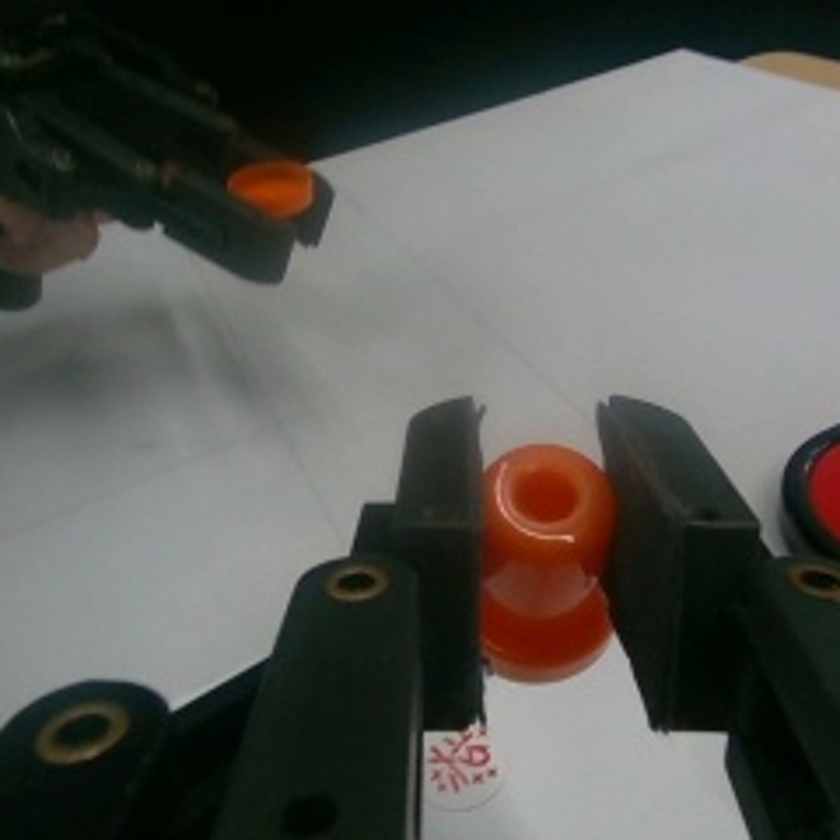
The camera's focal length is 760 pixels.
Is `depth(the stamp) - depth(the cap @ (271, 180))` negative or positive? negative
Which side of the stamp needs a block so the cap @ (271, 180) can't slide sideways into it, right or left, from the camera's view? left
Told to pick the object farther left in the photo, which should the robot choose: the stamp or the cap @ (271, 180)? the cap
If the cap @ (271, 180) and the stamp swapped places, would the cap @ (271, 180) end up closer to the camera than it is now? yes
